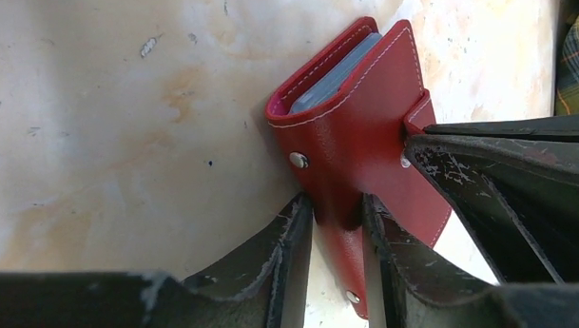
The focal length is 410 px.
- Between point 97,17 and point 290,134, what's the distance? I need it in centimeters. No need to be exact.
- approx. 6 centimetres
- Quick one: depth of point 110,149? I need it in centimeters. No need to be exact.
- approx. 11 centimetres
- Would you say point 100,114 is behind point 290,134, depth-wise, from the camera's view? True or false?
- false
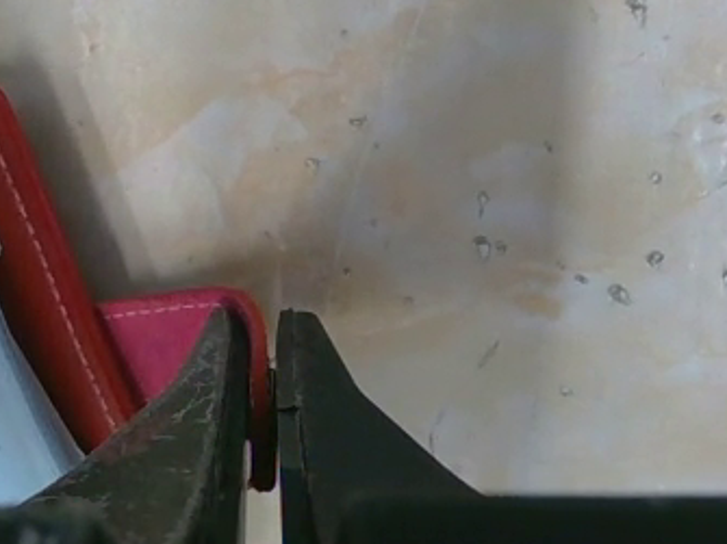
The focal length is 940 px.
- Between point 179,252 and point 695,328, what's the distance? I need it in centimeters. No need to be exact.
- approx. 8 centimetres
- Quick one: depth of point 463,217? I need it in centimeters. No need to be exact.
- approx. 15 centimetres
